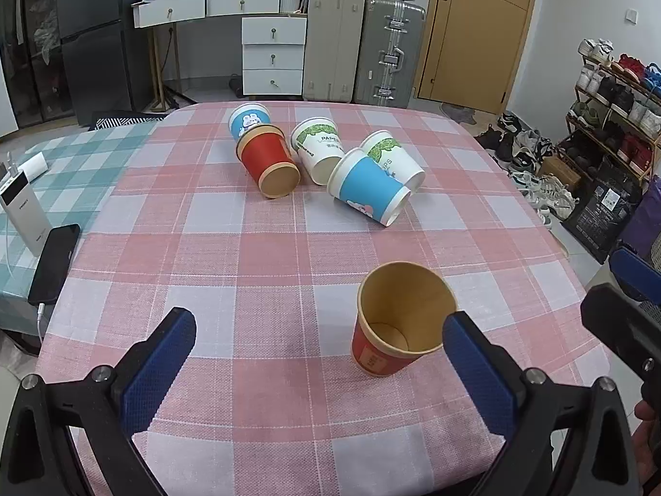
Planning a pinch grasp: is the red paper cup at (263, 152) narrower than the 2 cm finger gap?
no
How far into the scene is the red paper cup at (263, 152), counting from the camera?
36 cm
